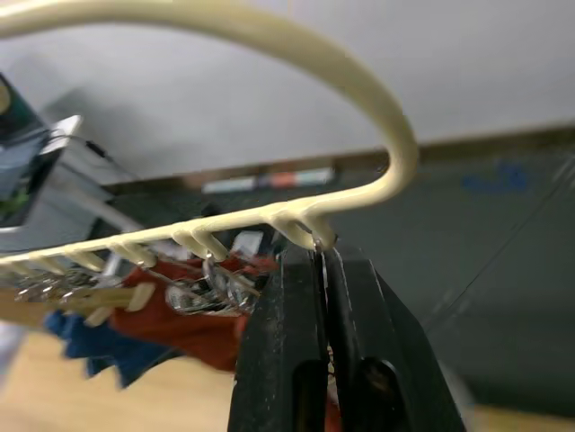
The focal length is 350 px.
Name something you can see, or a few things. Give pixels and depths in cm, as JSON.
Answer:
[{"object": "end clip", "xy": [324, 260], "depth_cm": 8.4}]

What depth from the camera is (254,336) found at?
0.07 meters

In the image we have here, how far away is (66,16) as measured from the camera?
85mm

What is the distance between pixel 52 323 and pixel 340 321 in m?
0.25

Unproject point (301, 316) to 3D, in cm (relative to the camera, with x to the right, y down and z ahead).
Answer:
(0.3, 1.9, 6.5)

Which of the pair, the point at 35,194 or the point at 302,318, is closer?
the point at 302,318

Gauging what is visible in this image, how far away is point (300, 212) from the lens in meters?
0.09

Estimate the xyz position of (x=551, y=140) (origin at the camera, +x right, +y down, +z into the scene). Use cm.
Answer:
(71.1, -19.4, 92.8)

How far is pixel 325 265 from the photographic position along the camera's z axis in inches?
3.24

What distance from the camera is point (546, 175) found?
93.5 centimetres

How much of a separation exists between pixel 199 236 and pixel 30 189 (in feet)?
3.56

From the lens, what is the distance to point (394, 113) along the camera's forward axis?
69 mm

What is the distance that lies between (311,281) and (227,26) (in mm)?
56

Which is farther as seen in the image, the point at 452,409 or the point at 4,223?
the point at 4,223

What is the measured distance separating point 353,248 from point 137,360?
0.24m

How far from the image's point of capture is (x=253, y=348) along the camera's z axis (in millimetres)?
63

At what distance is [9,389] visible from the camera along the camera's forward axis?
0.54 meters
